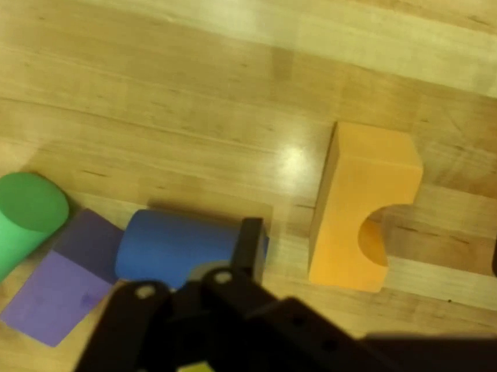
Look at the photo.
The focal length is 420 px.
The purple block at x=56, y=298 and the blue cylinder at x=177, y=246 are three inches apart.
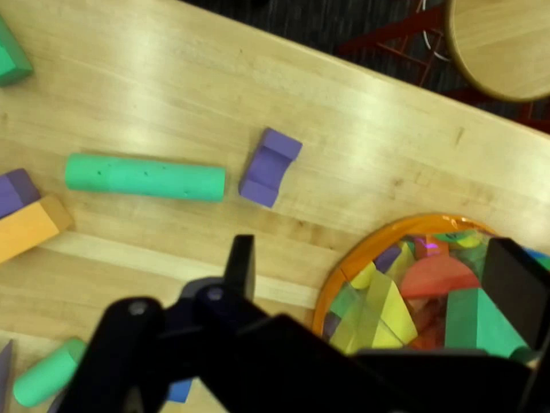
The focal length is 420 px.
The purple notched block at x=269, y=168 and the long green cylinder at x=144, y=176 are five inches apart.
